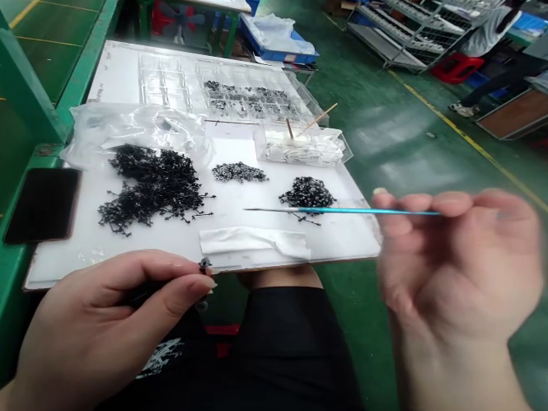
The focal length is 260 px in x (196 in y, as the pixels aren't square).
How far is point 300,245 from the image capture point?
0.468 meters

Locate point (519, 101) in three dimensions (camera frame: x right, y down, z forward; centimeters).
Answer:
(249.8, -143.0, 291.6)

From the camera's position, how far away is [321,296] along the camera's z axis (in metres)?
0.518

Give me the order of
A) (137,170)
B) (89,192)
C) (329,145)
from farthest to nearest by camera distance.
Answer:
(329,145), (137,170), (89,192)

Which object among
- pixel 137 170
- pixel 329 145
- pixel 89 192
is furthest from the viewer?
pixel 329 145

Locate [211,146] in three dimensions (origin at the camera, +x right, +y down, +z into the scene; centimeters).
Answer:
(-13.8, -17.3, 53.7)

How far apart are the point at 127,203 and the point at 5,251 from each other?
0.572ft

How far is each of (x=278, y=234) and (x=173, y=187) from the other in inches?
8.40

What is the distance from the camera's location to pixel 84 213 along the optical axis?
360mm

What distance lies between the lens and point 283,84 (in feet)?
2.689

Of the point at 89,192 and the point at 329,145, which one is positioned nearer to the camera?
the point at 89,192

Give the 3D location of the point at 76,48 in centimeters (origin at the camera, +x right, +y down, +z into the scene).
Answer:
(-54.9, -58.2, 59.1)

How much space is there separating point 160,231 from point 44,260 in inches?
6.21

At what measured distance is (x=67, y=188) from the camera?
1.195ft

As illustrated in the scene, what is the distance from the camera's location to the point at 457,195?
18.1cm

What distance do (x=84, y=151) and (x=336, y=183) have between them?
51.8cm

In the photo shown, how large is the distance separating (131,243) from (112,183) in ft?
0.469

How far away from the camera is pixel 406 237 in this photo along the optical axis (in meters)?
0.217

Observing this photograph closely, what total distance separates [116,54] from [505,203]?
93.7 cm

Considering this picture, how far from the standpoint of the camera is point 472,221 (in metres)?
0.180

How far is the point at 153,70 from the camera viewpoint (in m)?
0.633

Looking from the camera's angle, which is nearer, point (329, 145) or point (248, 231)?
point (248, 231)
